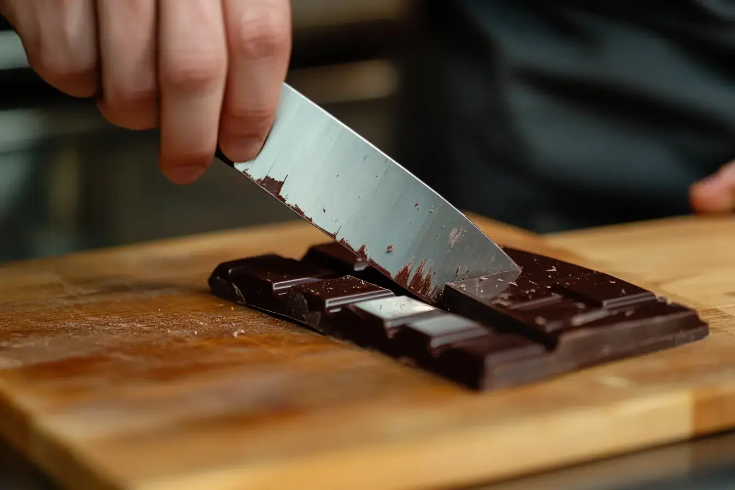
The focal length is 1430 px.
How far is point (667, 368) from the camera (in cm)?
40.3
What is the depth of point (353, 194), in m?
0.445
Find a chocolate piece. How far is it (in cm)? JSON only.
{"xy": [485, 305], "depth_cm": 42.0}
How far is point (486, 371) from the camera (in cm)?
38.4
